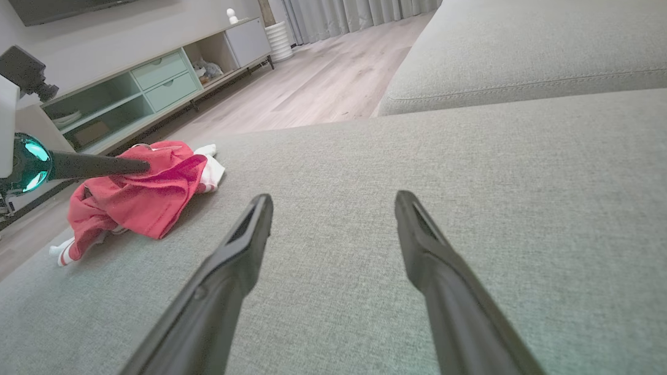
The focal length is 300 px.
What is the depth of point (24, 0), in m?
1.569
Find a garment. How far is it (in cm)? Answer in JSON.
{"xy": [138, 197], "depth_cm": 28.9}
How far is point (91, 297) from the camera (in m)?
0.246
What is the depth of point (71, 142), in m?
1.726
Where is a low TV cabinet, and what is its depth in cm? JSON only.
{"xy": [138, 92], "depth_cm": 192.5}
